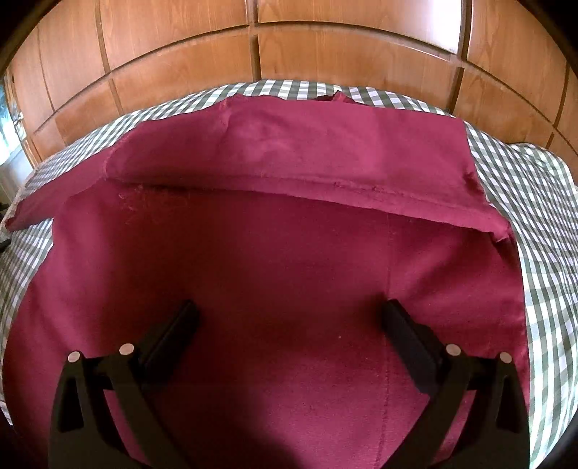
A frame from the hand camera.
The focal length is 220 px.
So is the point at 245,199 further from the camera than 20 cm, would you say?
no
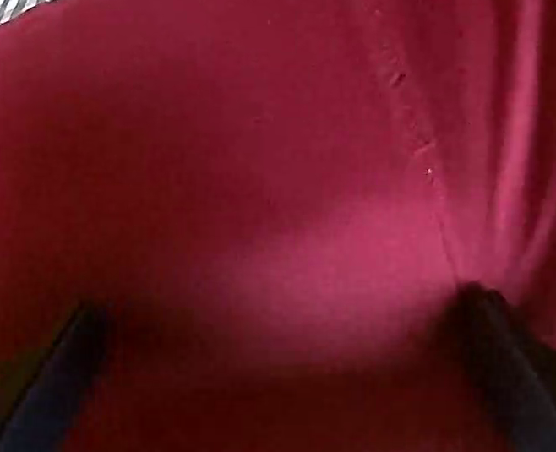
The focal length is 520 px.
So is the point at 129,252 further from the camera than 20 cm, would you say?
no
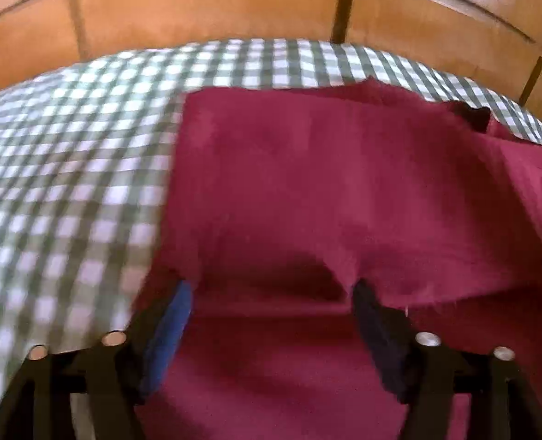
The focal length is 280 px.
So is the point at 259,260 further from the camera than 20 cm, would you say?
no
